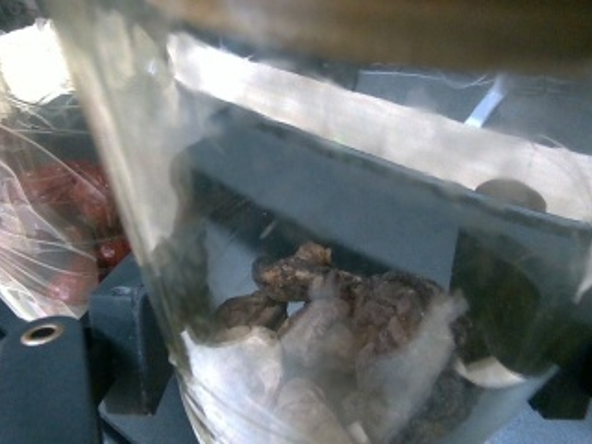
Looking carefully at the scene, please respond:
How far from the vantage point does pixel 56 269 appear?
4.66 inches

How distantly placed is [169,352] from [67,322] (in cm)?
2.0

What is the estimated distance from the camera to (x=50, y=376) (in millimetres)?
54

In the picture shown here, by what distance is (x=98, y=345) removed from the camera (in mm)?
67

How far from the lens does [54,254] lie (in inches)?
4.60

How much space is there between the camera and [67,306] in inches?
4.28

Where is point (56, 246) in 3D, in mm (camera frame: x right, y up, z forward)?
(-70, -7, 116)

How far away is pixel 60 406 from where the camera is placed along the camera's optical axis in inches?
1.95

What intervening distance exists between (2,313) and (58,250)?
0.083m

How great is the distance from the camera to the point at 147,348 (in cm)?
7.1

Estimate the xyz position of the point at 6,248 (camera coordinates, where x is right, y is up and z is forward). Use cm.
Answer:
(-8.0, -0.7, 11.0)

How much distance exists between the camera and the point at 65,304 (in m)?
0.115

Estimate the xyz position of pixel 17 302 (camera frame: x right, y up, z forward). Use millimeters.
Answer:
(-88, -26, 126)

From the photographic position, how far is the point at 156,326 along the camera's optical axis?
7.4 cm
